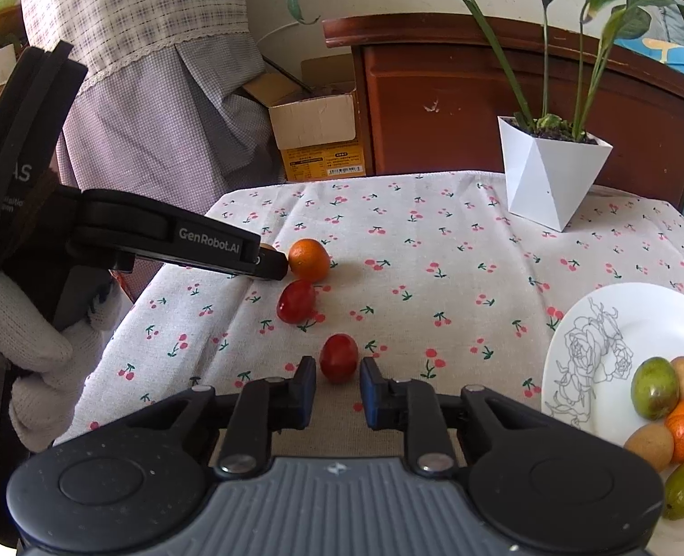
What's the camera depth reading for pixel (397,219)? 29.0 cm
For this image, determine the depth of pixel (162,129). 38.1 cm
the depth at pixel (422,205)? 30.8 cm
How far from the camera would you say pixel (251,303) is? 22.2 cm
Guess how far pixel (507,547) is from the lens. 3.3 cm
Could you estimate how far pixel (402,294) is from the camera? 21.5 cm
